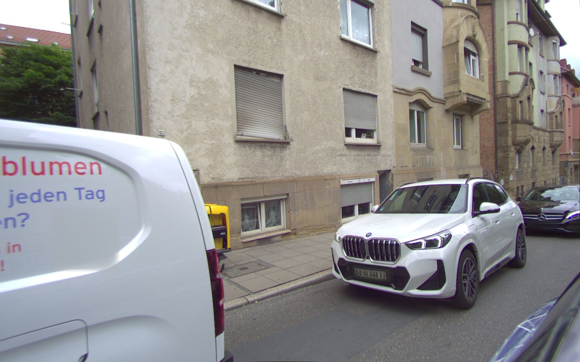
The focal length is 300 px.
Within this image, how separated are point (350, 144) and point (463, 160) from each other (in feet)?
29.0

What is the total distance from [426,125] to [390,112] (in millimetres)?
3393

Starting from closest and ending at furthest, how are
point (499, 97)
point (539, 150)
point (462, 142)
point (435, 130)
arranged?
point (435, 130), point (462, 142), point (499, 97), point (539, 150)

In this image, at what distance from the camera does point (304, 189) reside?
809 cm

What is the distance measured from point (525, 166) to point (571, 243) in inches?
732

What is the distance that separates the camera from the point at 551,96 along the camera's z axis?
91.6 feet

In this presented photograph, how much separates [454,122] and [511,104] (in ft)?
28.8

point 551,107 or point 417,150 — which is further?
point 551,107

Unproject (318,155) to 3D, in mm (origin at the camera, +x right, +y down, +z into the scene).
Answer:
(929, -615, 8608)

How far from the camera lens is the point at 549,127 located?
87.7 ft

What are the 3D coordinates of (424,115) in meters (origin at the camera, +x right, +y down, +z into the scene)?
(6.18, -2.68, 13.36)

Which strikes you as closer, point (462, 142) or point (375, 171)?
point (375, 171)

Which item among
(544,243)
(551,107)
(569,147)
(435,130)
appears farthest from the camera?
(569,147)

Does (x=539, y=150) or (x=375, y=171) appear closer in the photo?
(x=375, y=171)

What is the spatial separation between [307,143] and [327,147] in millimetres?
786

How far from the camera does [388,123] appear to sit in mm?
10848

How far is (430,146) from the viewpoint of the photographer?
1327 cm

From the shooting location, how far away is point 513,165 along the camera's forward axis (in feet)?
65.7

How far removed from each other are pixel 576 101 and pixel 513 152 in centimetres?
2719

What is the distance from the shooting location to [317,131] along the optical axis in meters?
8.55

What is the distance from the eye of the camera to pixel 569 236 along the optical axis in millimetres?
8170

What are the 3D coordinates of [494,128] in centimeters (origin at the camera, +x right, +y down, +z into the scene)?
(1428, -321, 2050)

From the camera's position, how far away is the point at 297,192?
312 inches
